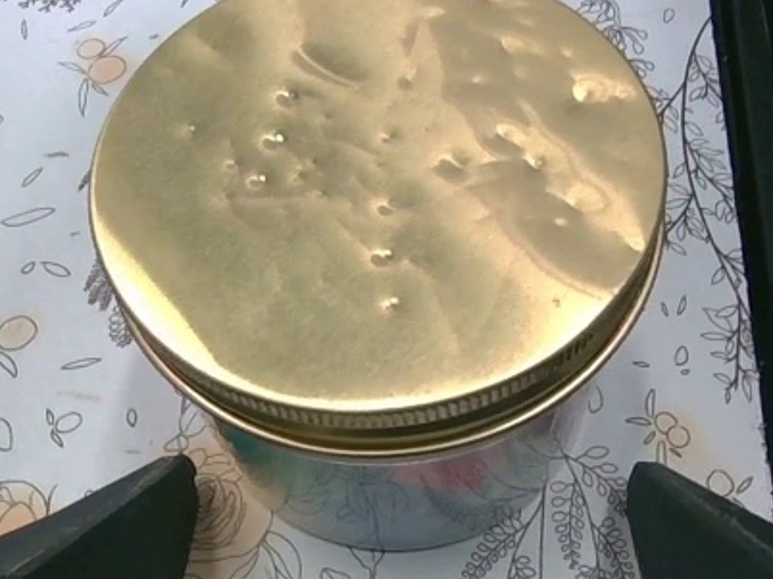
How much left-right adjustment before the fingers are lined up with the gold lid in cm? Answer in JSON. Count right as positive. Answer: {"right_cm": -0.4}
How much distance separates the camera from the gold lid in cm? Answer in JSON. Answer: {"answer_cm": 10.3}
